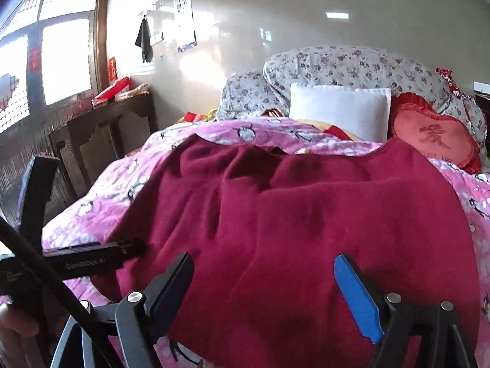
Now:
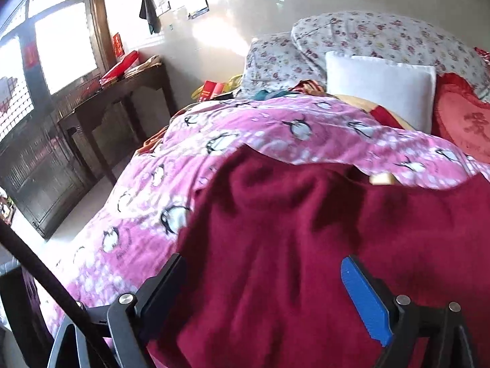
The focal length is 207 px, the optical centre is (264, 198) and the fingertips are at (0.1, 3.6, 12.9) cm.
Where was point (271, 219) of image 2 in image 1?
[204, 181]
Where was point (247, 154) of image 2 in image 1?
[195, 140]
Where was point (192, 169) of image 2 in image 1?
[157, 158]
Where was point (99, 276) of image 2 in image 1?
[69, 233]
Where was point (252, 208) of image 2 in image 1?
[191, 174]
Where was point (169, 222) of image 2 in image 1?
[133, 195]
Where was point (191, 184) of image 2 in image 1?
[154, 167]
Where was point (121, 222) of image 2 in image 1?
[97, 198]
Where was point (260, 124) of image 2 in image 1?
[215, 130]
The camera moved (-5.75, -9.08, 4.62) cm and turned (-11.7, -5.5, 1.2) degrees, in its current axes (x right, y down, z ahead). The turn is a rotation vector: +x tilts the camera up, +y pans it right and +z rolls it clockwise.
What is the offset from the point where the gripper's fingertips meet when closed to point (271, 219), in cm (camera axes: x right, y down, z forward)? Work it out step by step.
In image 1: (204, 181)
Lens distortion: small
Corrected for the turn = (204, 181) rotated by (11.7, 5.5, -1.2) degrees = (222, 139)
Shift in y = 139 - 219 = -80 px
Pixels from centre = 139 - 198 = -59 px
Depth = (focal length * move down - pixels from centre * move ahead) / shift = (207 * (-9.08) - (-59) * 4.62) / (-80) = (-1879.56 - (-272.58)) / (-80) = -1606.98 / (-80) = 20.1 cm
Right of the camera = (x - centre x) * depth / focal length = (271 - 264) * 20.1 / 207 = 0.7 cm
Down from the camera = (y - centre y) * depth / focal length = (219 - 198) * 20.1 / 207 = 2.0 cm
Offset = (right, down, depth) - fingertips = (0.7, 2.0, 20.1) - (0.1, 3.6, 12.9) = (0.6, -1.6, 7.2) cm
Would the fingertips close on that exact spot? no
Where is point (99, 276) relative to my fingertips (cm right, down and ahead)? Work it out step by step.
In image 1: (69, 233)
Lens distortion: too large to triangulate
Depth by eye: about 20.0 cm
Right of the camera: about -22.6 cm
Down from the camera: about 10.7 cm
Offset = (right, down, depth) - fingertips = (-22.6, 10.7, 20.0) - (0.1, 3.6, 12.9) = (-22.7, 7.1, 7.1) cm
Would the fingertips close on that exact spot? no
